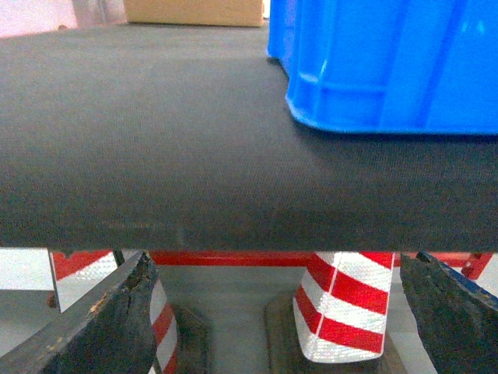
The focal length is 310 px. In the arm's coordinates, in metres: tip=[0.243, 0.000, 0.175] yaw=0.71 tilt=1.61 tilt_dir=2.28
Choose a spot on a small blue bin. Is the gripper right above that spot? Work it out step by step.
Small blue bin: pixel (387, 66)
Going straight down, the gripper lands at: (282, 275)
Error right in the picture: about 0.062 m
Error up in the picture: about 0.101 m
Picture right, in the arm's axes = (cos(yaw), sin(yaw)) = (cos(0.71), sin(0.71)) = (0.758, 0.652)
Picture up, in the arm's axes = (-sin(yaw), cos(yaw)) = (-0.652, 0.758)
Move = error right * picture right + error up * picture up = 0.062 * (0.758, 0.652) + 0.101 * (-0.652, 0.758) = (-0.019, 0.117) m
New position = tip + move = (0.243, 0.000) + (-0.019, 0.117) = (0.224, 0.117) m
Distance to move = sqrt((-0.019)^2 + 0.117^2) = 0.119 m
Lined up (within 0.02 m)? 0.119 >= 0.02, so no
